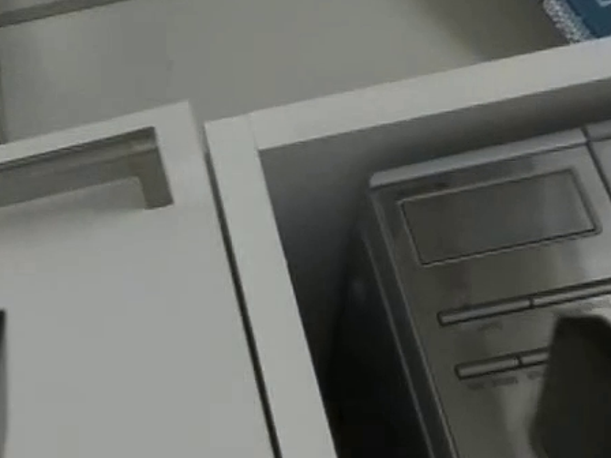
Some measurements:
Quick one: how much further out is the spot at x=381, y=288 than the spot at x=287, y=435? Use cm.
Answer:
8.4 centimetres
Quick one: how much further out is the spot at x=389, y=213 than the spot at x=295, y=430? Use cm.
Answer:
6.9 centimetres
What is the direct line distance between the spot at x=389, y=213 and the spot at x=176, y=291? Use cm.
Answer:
9.7 centimetres
